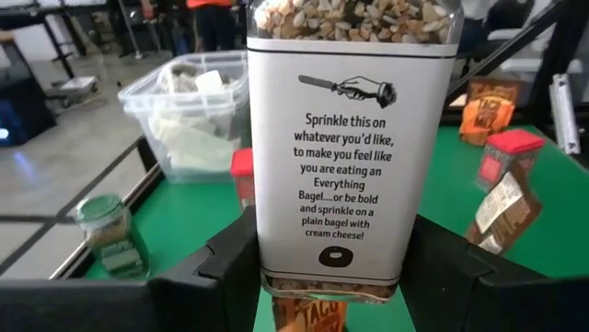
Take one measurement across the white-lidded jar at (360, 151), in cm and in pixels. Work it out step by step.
Physical size ≈ 4.1 cm
Edges: (253, 151), (431, 151)
Size in the image = 431 - 253 = 178 px
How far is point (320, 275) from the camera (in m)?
0.084
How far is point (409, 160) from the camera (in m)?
0.067
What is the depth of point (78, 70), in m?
4.450
